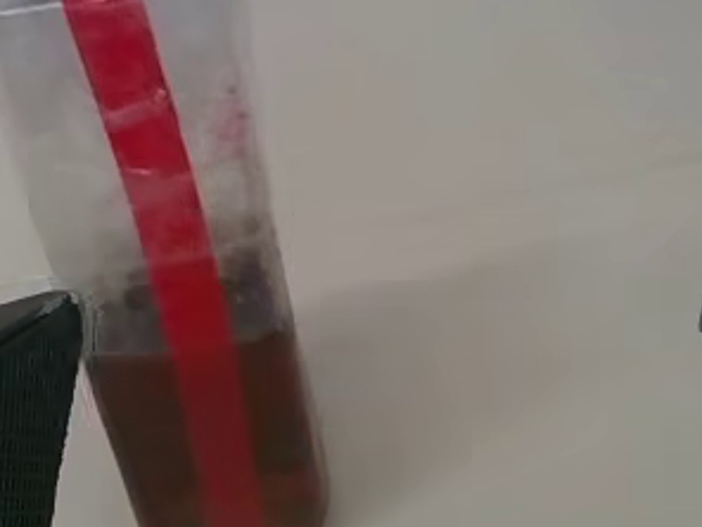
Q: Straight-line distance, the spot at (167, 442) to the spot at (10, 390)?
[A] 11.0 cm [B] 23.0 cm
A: A
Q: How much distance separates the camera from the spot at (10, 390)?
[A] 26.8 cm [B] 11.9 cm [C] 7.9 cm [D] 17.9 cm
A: C
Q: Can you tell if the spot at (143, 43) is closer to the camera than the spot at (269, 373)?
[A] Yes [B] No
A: A
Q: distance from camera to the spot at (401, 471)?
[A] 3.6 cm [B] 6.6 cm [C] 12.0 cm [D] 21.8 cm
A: D
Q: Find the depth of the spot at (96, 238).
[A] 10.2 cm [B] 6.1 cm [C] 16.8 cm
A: C
